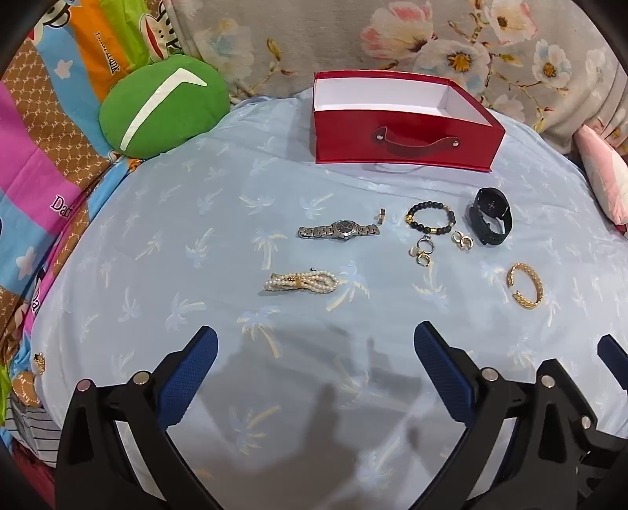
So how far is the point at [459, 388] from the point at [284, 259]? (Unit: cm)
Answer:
Roughly 21.2 cm.
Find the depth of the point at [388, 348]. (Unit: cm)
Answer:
Roughly 18.9 cm.
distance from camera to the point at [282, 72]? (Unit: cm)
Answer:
Roughly 50.4 cm.
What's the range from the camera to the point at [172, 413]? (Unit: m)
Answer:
Roughly 0.059 m.
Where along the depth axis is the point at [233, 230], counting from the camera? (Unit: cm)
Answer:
Roughly 28.6 cm.
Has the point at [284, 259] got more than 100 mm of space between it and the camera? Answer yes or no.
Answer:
Yes.
